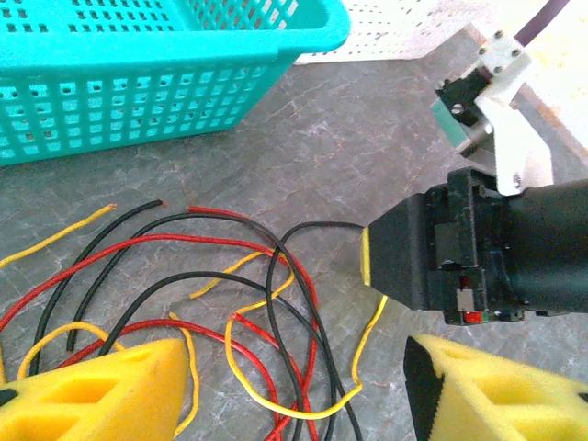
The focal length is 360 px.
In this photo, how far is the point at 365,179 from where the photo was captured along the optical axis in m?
0.297

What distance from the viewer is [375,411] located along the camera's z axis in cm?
20.9

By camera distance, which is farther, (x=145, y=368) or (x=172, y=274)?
(x=172, y=274)

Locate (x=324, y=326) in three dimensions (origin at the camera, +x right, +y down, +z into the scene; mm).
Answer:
(22, 65, 223)

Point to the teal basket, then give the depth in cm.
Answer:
(139, 83), 17.0 cm

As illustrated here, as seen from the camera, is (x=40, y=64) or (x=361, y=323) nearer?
(x=40, y=64)

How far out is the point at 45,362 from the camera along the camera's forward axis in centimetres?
16.5

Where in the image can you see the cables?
(231,277)

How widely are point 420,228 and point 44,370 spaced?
0.190 meters

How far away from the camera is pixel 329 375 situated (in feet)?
0.664

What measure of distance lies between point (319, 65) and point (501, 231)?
256 millimetres

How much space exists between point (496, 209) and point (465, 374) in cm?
11.1

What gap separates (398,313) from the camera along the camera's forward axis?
24.6 centimetres

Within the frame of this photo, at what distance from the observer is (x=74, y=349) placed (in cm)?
17.2

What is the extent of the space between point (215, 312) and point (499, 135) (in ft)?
0.560

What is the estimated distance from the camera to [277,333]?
195 millimetres

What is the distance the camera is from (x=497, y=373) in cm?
7.0

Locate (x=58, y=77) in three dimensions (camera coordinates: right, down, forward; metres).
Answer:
(-0.092, -0.057, 0.143)

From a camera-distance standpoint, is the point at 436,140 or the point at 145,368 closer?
the point at 145,368
